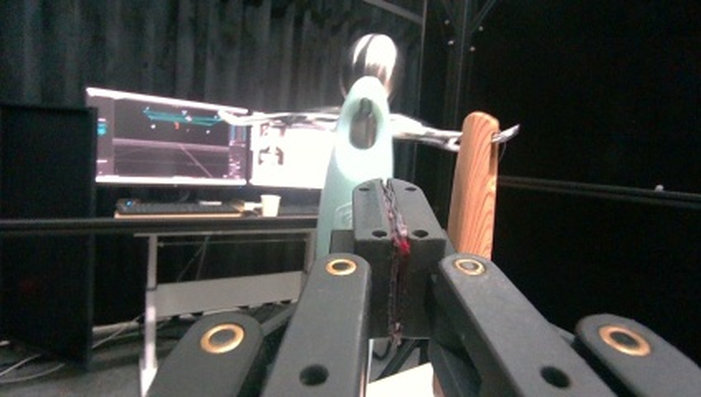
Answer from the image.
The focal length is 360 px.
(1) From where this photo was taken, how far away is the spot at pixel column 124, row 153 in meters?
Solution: 1.38 m
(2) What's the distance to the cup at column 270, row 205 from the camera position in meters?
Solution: 1.37 m
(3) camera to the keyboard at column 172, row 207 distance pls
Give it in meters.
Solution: 1.39 m
